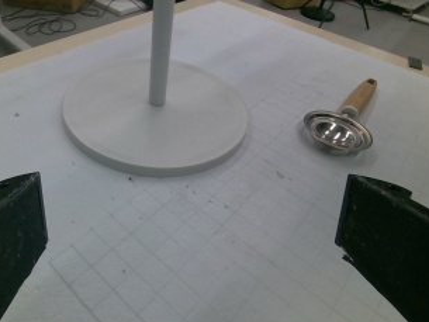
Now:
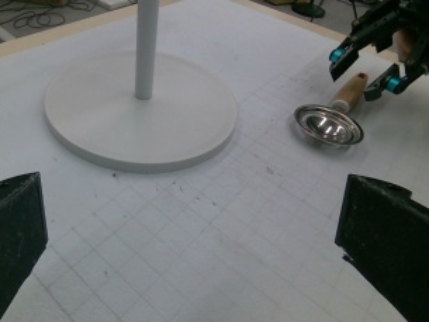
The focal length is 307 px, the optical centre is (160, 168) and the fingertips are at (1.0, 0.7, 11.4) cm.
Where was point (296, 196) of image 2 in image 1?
[305, 200]
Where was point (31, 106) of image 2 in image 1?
[50, 112]
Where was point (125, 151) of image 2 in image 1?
[141, 156]
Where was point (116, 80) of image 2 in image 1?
[130, 88]
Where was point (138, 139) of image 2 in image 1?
[152, 145]
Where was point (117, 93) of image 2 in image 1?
[131, 100]
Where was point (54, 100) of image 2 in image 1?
[72, 107]
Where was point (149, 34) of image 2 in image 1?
[164, 44]
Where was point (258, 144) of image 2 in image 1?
[268, 149]
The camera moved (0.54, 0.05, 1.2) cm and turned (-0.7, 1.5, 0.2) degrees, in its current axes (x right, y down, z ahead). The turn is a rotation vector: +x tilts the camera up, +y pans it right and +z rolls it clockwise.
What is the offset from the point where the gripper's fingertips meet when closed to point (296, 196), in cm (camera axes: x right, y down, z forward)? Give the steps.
Match in image 1: (305, 200)
Lens distortion: small
Without the rotation = (305, 200) rotated by (0.7, -1.5, -0.2) degrees = (295, 195)
Shift in x = 295 - 296 = -1 px, too small to triangulate
Depth by eye: about 27.2 cm
Right of the camera = (x - centre x) * depth / focal length = (296 - 160) * 27.2 / 307 = 12.0 cm
Down from the camera = (y - centre y) * depth / focal length = (196 - 168) * 27.2 / 307 = 2.5 cm
Offset = (right, down, depth) - fingertips = (12.0, 2.5, 27.2) - (1.0, 0.7, 11.4) = (11.0, 1.8, 15.8) cm
Between the fingers? no
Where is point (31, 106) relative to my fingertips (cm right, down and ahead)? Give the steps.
Match in image 1: (50, 112)
Lens distortion: small
Without the rotation = (50, 112) rotated by (0.7, -1.5, -0.2) degrees = (40, 108)
Shift in x = 40 - 31 = 9 px, too small to triangulate
Depth by eye: about 32.3 cm
Right of the camera = (x - centre x) * depth / focal length = (31 - 160) * 32.3 / 307 = -13.6 cm
Down from the camera = (y - centre y) * depth / focal length = (106 - 168) * 32.3 / 307 = -6.5 cm
Offset = (right, down, depth) - fingertips = (-13.6, -6.5, 32.3) - (1.0, 0.7, 11.4) = (-14.6, -7.2, 20.9) cm
Between the fingers? no
